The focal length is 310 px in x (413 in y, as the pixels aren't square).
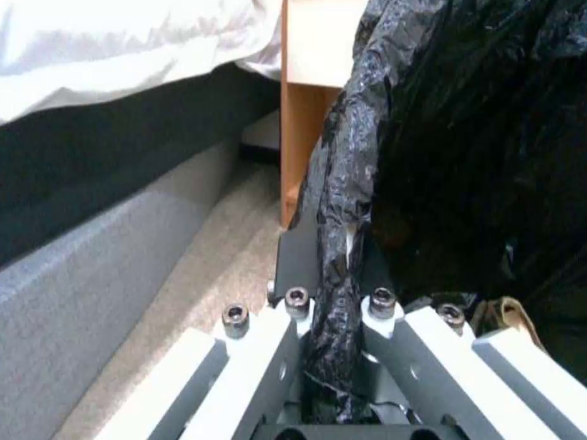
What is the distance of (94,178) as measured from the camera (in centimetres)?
40.1

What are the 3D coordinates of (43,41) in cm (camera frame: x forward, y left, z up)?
(27.3, 22.2, 11.9)

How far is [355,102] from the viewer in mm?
113

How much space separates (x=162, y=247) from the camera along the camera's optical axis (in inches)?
23.28

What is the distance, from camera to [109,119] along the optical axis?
39.1 cm

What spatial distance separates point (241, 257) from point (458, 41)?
59.7cm

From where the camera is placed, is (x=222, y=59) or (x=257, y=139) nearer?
(x=222, y=59)

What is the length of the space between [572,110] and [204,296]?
1.846 ft

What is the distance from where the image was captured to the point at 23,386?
1.129 feet

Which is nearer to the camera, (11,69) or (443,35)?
(443,35)

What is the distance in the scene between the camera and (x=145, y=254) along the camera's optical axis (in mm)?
538

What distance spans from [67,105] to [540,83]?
0.396 m

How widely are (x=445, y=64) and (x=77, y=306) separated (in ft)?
1.505

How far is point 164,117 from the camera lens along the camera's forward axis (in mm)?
481

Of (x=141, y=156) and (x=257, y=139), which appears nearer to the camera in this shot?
(x=141, y=156)

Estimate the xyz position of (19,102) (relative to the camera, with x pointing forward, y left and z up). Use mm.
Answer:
(273, 243, 78)

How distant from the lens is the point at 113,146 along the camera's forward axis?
16.20 inches
